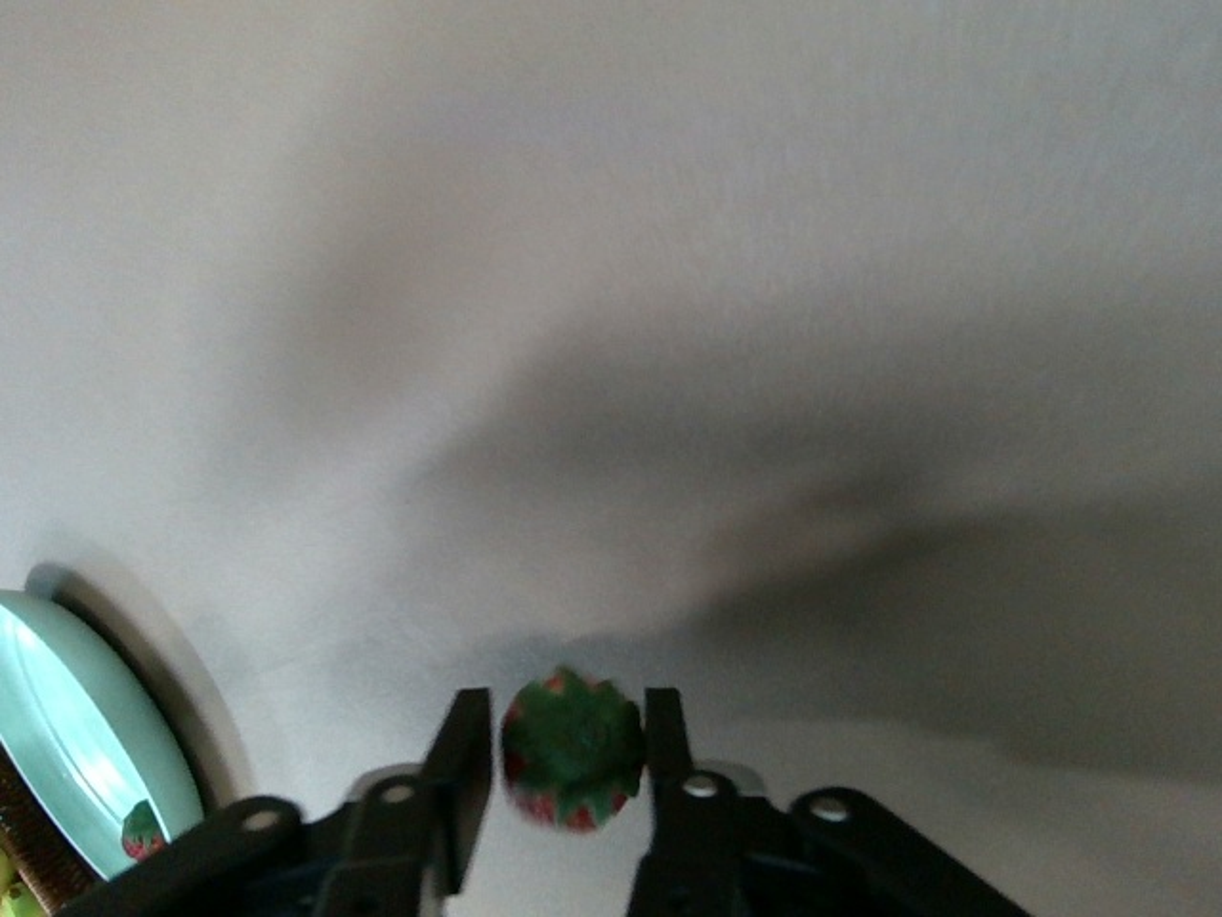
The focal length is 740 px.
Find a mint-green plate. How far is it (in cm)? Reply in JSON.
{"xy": [77, 736], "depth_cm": 41.1}
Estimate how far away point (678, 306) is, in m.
0.138
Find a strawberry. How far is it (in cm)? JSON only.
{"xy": [568, 751], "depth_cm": 14.1}
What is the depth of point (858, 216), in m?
0.116
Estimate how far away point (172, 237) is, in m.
0.210
